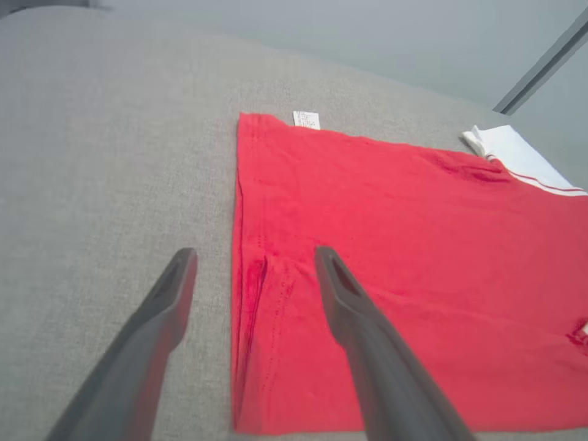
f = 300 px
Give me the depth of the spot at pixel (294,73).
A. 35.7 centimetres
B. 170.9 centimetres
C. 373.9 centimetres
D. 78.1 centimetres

A.

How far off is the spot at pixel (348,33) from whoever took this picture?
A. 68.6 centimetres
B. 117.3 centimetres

A.

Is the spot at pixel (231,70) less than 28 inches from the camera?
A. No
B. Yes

B.

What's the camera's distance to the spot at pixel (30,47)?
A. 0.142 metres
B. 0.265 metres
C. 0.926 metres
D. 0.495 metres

B.

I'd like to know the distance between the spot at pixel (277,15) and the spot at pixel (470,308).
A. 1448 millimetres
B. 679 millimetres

B.

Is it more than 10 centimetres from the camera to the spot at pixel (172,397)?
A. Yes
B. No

A.

